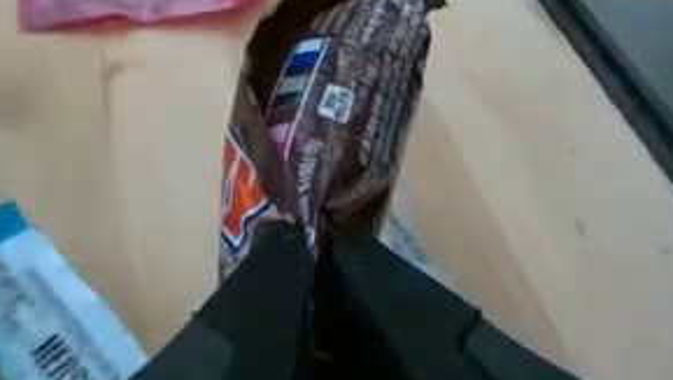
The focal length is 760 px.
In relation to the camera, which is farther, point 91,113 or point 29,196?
point 91,113

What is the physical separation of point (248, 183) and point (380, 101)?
0.024 m

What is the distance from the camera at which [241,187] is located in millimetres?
117

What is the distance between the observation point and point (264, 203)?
0.365 ft

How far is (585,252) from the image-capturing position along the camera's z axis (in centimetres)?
24.7

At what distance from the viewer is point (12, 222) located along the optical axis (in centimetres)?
20.6

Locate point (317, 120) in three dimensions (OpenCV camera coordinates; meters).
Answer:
(-0.003, -0.011, 0.114)

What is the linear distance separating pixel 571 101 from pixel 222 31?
5.26 inches

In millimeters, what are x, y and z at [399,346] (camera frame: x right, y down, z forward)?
(5, 14, 72)

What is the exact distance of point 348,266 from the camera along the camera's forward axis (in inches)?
3.58

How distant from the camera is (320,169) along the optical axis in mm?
110

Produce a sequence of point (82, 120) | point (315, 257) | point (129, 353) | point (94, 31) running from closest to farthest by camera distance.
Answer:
point (315, 257), point (129, 353), point (82, 120), point (94, 31)

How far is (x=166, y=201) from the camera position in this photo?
23.1 cm

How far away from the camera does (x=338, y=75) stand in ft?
0.388

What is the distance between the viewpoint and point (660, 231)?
257mm

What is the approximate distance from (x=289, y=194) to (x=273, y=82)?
0.073ft

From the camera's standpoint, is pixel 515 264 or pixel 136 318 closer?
pixel 136 318

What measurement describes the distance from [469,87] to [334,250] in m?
0.201

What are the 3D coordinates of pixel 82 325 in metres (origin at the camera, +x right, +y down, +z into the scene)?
(-0.065, 0.034, 0.188)

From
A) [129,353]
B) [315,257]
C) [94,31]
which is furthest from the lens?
[94,31]

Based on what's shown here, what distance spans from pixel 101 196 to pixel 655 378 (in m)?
0.167

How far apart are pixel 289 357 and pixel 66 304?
139 mm
